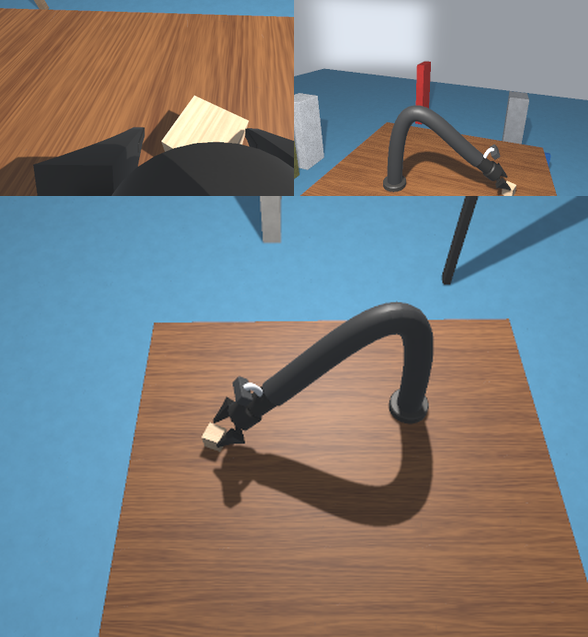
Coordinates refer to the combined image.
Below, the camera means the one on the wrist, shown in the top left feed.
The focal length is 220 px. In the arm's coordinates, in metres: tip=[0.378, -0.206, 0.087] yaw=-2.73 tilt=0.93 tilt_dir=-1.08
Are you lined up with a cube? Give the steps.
Cube: pixel (205, 126)
Spot straight below the gripper: (195, 135)
Error right in the picture: about 0.006 m
Error up in the picture: about 0.006 m
Picture right, in the arm's axes = (cos(yaw), sin(yaw)) = (cos(-2.73), sin(-2.73)) = (-0.916, -0.400)
Picture up, in the arm's axes = (-sin(yaw), cos(yaw)) = (0.400, -0.916)
Move = error right * picture right + error up * picture up = 0.006 * (-0.916, -0.400) + 0.006 * (0.400, -0.916) = (-0.003, -0.008) m
Goal = tip + move = (0.378, -0.206) + (-0.003, -0.008) = (0.375, -0.214) m
Length of the move = sqrt((-0.003)^2 + (-0.008)^2) = 0.009 m
Lined up (within 0.02 m)? 0.009 < 0.02, so yes
